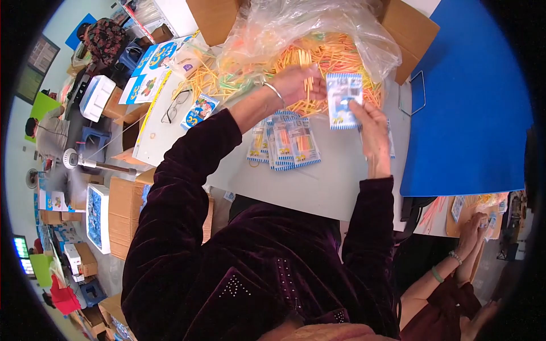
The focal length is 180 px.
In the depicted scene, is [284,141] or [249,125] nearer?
[249,125]

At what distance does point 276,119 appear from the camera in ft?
1.169

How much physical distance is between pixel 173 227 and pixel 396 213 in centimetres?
46.3

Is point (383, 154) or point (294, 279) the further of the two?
point (383, 154)

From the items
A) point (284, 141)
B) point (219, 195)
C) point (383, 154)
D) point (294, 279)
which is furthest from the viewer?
point (219, 195)

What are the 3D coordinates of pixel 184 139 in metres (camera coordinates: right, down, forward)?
(-0.151, -0.053, 0.272)

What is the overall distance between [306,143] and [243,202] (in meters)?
0.316

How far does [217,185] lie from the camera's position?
1.293ft

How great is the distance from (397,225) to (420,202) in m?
0.101

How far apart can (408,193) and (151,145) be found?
28.92 inches

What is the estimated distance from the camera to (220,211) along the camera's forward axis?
1.061 metres

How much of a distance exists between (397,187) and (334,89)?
0.281m

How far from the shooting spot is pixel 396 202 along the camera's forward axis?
34.4 centimetres

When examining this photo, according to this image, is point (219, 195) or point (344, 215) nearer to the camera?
point (344, 215)

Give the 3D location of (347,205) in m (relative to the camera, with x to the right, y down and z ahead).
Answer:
(0.172, 0.081, 0.367)

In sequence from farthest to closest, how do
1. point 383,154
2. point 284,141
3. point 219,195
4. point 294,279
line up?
point 219,195 → point 284,141 → point 383,154 → point 294,279

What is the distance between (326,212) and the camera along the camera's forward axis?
365mm

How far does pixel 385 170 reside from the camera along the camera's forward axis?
266 millimetres

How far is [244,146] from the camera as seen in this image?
1.320 feet

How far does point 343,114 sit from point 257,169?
0.715ft

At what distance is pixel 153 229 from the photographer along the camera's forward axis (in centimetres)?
17.9

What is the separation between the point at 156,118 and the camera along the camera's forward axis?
0.454 m

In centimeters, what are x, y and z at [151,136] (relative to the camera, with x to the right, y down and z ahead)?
(-37.7, -10.4, 44.3)
